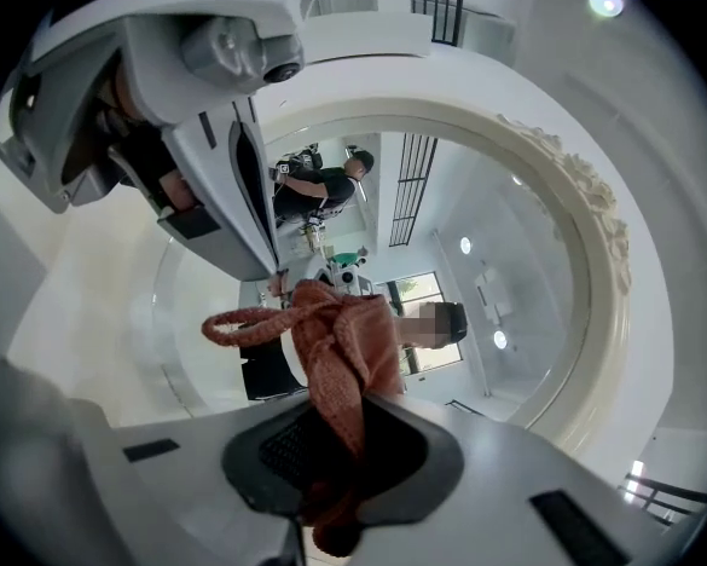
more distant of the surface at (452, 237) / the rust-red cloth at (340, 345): the surface at (452, 237)
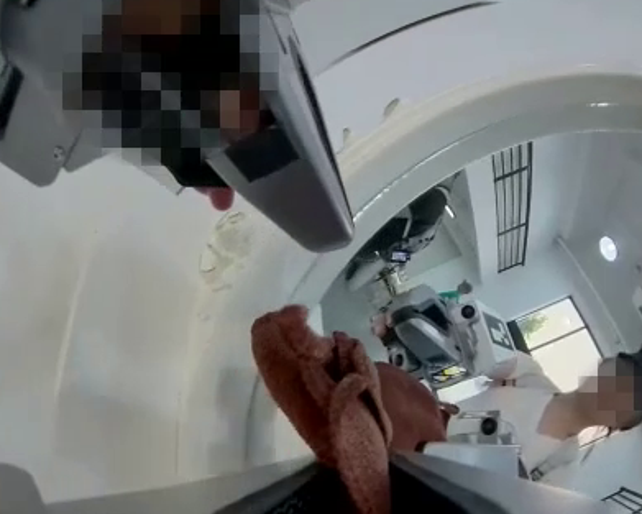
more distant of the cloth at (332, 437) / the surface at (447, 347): the surface at (447, 347)
